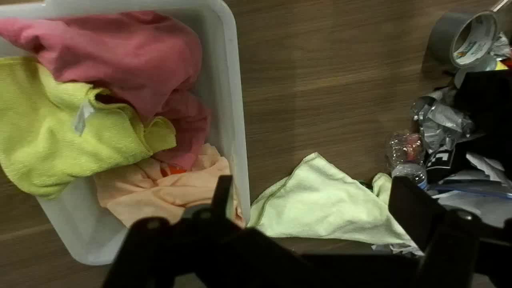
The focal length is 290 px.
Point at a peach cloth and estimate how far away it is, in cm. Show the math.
Pixel: (168, 192)
Edge pixels: (101, 205), (229, 173)
Span in the image = √((229 - 101)² + (205 - 173)²) = 132 px
Real span ≈ 20.6 cm
Distance from the camera = focal length × real span / span in the image = 290 × 20.6 / 132 = 45.3 cm
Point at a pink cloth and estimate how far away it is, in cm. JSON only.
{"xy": [128, 56], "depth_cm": 30.3}
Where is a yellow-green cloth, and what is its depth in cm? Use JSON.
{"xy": [60, 128], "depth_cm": 34.3}
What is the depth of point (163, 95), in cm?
33.9
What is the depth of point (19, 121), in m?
0.319
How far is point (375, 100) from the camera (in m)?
0.541
